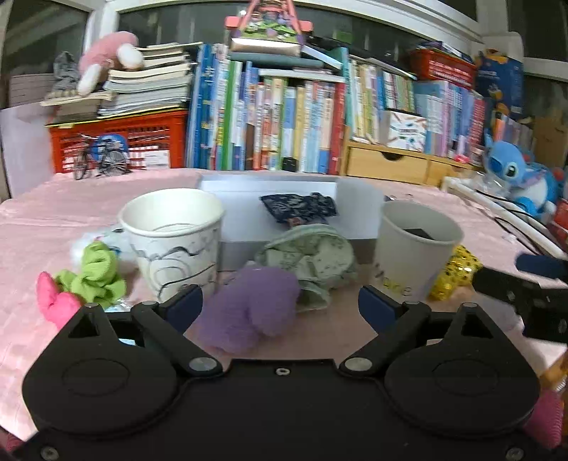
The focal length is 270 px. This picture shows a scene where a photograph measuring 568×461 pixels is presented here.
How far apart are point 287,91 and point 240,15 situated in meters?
0.255

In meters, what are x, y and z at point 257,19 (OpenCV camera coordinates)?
(-0.064, -0.514, 0.521)

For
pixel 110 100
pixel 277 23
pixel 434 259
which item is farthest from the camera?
pixel 277 23

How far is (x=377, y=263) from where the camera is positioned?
0.209 m

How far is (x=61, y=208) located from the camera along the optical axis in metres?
0.338

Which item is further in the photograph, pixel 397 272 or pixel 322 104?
pixel 322 104

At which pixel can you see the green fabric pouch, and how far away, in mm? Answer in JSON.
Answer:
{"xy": [309, 259], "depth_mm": 212}

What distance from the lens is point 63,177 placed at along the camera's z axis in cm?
47.5

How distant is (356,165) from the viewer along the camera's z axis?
0.610 metres

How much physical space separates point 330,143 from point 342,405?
0.632 meters

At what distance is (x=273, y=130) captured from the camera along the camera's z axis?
0.600 m

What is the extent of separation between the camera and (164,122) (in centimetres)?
49.4

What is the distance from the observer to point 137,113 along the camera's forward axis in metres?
0.463

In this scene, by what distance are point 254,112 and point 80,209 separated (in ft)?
1.373

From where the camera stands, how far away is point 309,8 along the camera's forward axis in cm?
61.5

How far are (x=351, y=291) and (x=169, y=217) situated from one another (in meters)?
0.177

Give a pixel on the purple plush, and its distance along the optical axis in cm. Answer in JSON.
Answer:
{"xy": [248, 309], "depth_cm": 16.4}

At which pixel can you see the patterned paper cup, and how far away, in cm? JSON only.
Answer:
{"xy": [173, 237], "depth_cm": 14.6}

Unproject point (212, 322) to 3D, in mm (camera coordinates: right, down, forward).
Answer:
(-47, 67, 165)

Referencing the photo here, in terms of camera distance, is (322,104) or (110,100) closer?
(110,100)
